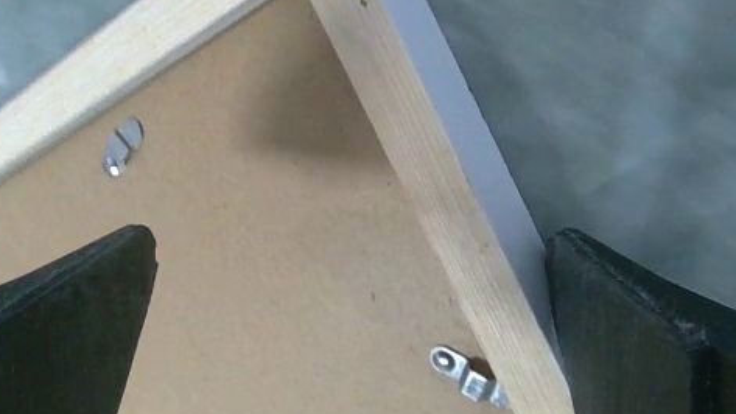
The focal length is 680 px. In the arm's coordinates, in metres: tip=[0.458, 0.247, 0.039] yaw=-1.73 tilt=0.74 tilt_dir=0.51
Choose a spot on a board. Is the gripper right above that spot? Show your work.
Board: pixel (315, 182)
Going straight down, the gripper lands at: (381, 218)
Offset right in the picture ≈ -0.018 m
Offset up in the picture ≈ 0.006 m
Picture right, in the arm's axes = (cos(yaw), sin(yaw)) = (cos(-1.73), sin(-1.73)) = (-0.159, -0.987)
Picture up, in the arm's axes = (-sin(yaw), cos(yaw)) = (0.987, -0.159)
Move = offset right × picture right + offset up × picture up = -0.018 × (-0.159, -0.987) + 0.006 × (0.987, -0.159) = (0.009, 0.017) m
Goal = tip + move = (0.458, 0.247) + (0.009, 0.017) = (0.467, 0.264) m
Distance to move = √(0.009² + 0.017²) = 0.019 m
Lined up (within 0.02 m)? 0.019 < 0.02, so yes
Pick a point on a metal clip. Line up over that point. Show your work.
Metal clip: pixel (480, 386)
Going straight down, the gripper lands at: (381, 218)
Offset right in the picture ≈ 0.027 m
Offset up in the picture ≈ -0.038 m
Picture right, in the arm's axes = (cos(yaw), sin(yaw)) = (cos(-1.73), sin(-1.73)) = (-0.159, -0.987)
Picture up, in the arm's axes = (-sin(yaw), cos(yaw)) = (0.987, -0.159)
Move = offset right × picture right + offset up × picture up = 0.027 × (-0.159, -0.987) + (-0.038) × (0.987, -0.159) = (-0.042, -0.021) m
Goal = tip + move = (0.458, 0.247) + (-0.042, -0.021) = (0.416, 0.226) m
Distance to move = √((-0.042)² + (-0.021)²) = 0.047 m
Lined up already (within 0.02 m)? 0.047 ≥ 0.02, so no
